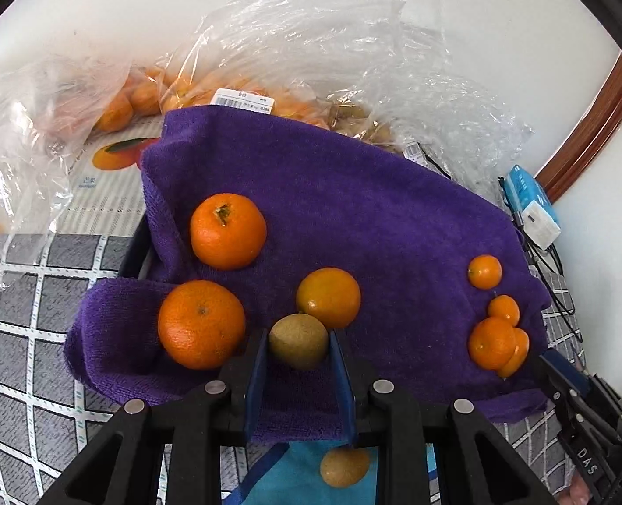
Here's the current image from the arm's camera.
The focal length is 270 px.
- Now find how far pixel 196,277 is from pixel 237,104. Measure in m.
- 0.154 m
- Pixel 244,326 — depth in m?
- 0.117 m
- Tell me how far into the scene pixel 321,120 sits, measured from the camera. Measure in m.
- 0.236 m
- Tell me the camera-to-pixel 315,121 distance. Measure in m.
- 0.229 m
